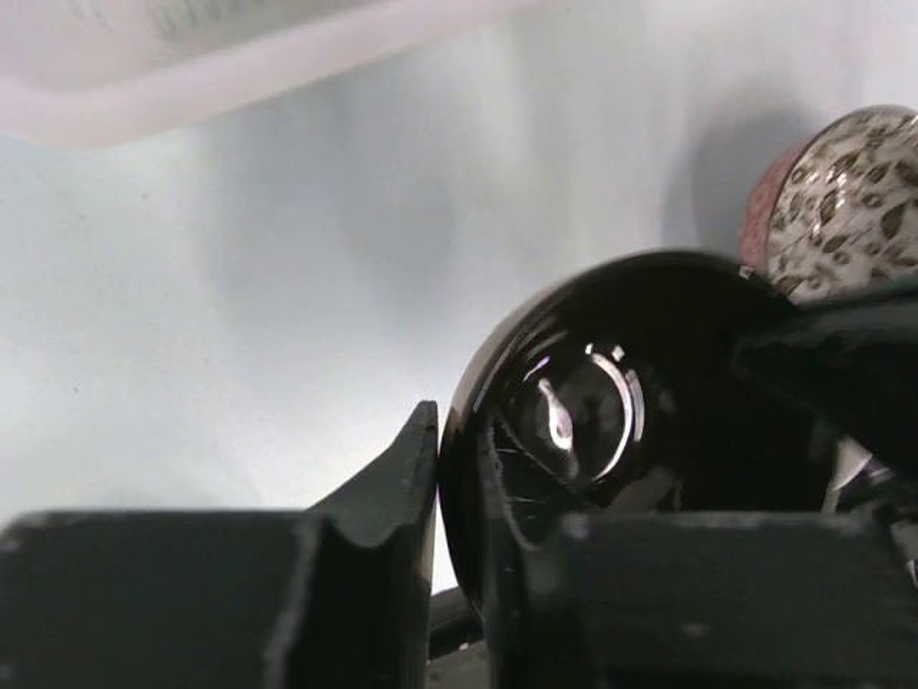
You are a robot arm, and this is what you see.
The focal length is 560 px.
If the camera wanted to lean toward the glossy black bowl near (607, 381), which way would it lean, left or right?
right

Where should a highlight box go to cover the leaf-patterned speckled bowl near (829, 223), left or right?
right

